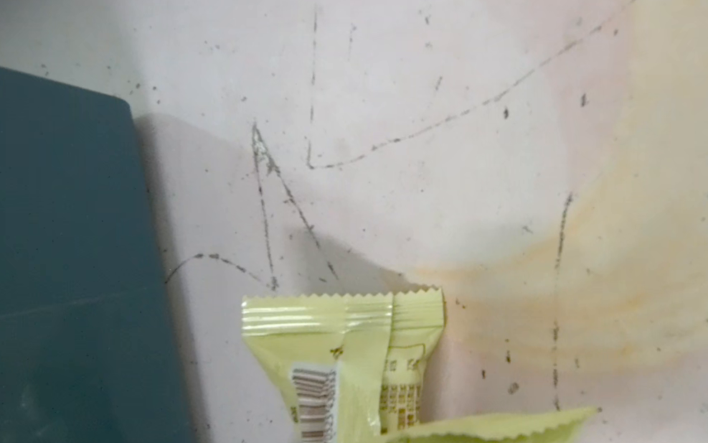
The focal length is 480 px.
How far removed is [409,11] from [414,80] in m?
0.018

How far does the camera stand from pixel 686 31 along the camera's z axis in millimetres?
103

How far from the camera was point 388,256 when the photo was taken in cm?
14.4

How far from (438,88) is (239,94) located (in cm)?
7.1

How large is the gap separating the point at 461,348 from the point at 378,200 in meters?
0.047

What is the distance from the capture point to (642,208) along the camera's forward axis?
10.7cm

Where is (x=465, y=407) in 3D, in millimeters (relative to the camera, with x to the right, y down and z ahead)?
(32, 49, 131)

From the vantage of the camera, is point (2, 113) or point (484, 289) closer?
point (484, 289)

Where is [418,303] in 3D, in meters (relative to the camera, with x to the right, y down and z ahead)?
(0.019, 0.022, 0.135)

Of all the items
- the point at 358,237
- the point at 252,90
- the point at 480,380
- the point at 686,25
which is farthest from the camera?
the point at 252,90

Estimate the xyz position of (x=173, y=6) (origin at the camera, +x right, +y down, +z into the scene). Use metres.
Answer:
(-0.059, -0.067, 0.189)

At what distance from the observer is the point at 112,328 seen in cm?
16.2

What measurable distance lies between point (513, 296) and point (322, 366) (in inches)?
2.10

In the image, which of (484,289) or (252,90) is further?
(252,90)

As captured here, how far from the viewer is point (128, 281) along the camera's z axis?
0.560 feet

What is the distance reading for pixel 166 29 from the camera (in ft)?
0.627

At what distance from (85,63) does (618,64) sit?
0.191 m

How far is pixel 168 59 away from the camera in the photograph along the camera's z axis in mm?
190

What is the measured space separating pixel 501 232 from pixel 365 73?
60 millimetres

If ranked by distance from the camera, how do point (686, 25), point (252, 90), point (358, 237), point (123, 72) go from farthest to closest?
point (123, 72) → point (252, 90) → point (358, 237) → point (686, 25)

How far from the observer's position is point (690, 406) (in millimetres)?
100

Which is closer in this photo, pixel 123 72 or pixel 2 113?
pixel 2 113

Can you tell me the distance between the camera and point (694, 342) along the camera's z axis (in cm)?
10.0
